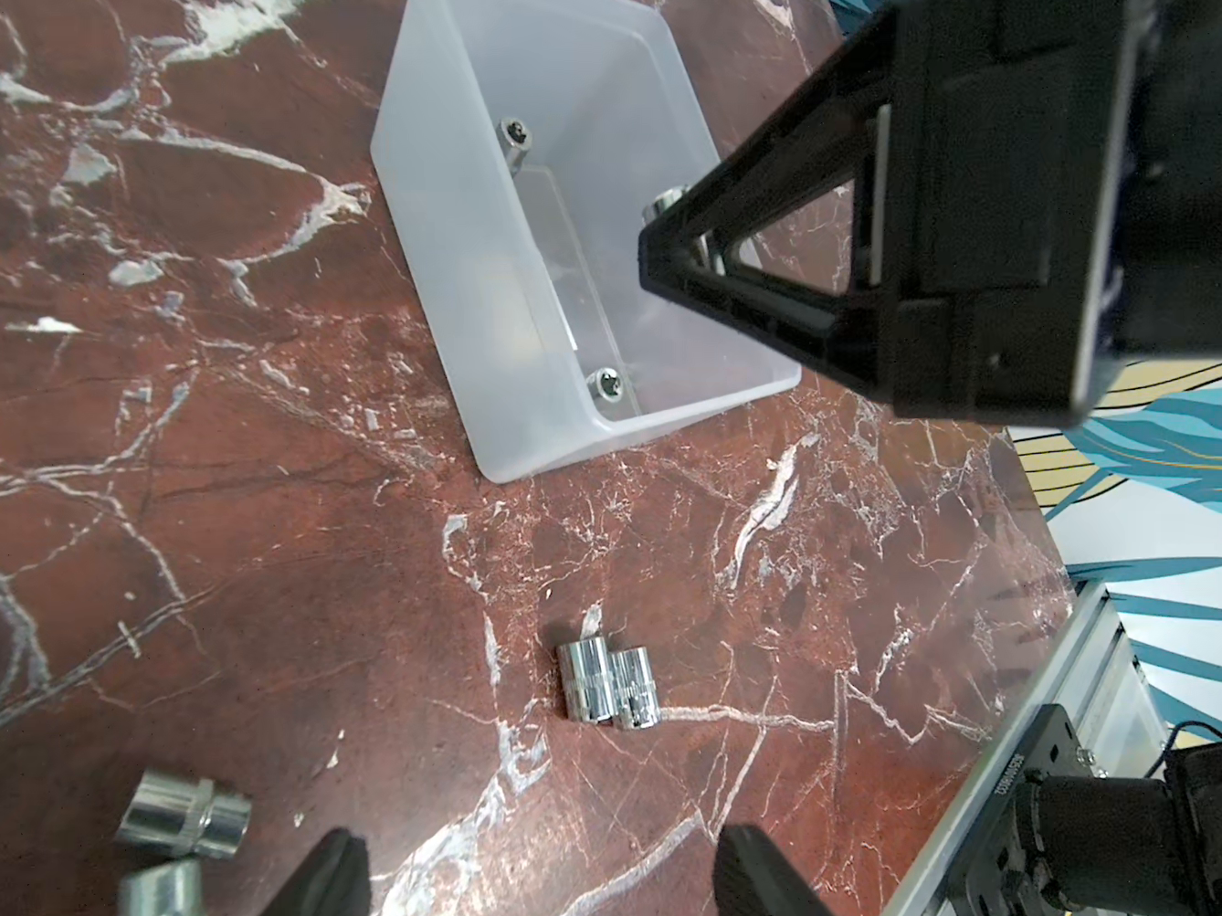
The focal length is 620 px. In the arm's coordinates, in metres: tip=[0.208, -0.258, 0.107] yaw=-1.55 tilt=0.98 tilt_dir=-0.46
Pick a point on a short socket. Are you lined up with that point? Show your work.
Short socket: pixel (587, 682)
Spot straight below the gripper: (341, 807)
Offset right in the picture ≈ 0.075 m
Offset up in the picture ≈ 0.033 m
Picture right, in the arm's axes = (cos(yaw), sin(yaw)) = (cos(-1.55), sin(-1.55)) = (0.021, -1.000)
Picture up, in the arm's axes = (-sin(yaw), cos(yaw)) = (1.000, 0.021)
Move = offset right × picture right + offset up × picture up = 0.075 × (0.021, -1.000) + 0.033 × (1.000, 0.021) = (0.035, -0.074) m
Target = tip + move = (0.208, -0.258) + (0.035, -0.074) = (0.243, -0.332) m
Length of the move = √(0.035² + (-0.074)²) = 0.082 m
Lined up (within 0.02 m)? 0.082 ≥ 0.02, so no
